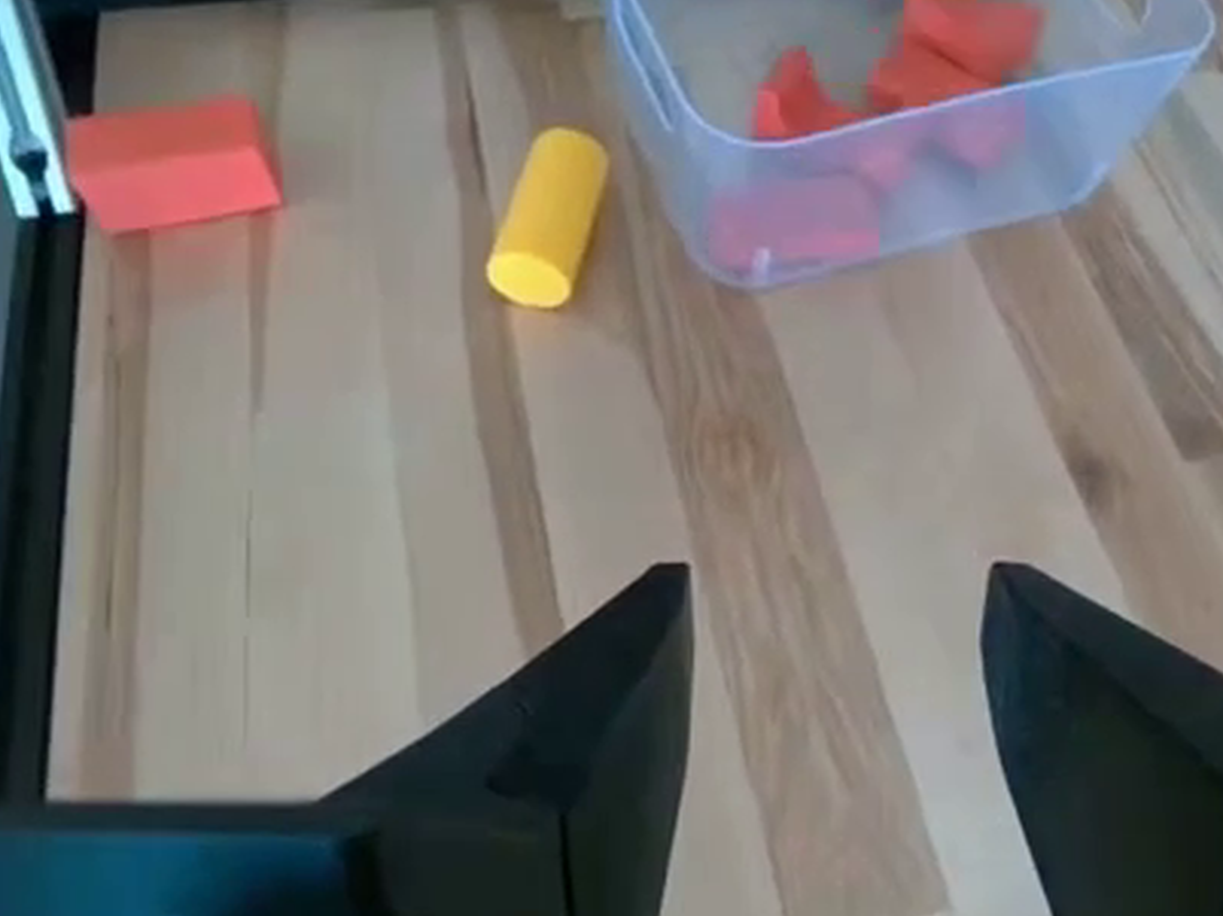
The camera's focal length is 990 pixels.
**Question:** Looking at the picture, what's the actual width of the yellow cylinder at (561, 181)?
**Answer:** 2.9 cm

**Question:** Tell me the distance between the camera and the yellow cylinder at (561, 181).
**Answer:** 35.0 cm

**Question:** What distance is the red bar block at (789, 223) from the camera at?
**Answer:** 33.4 cm

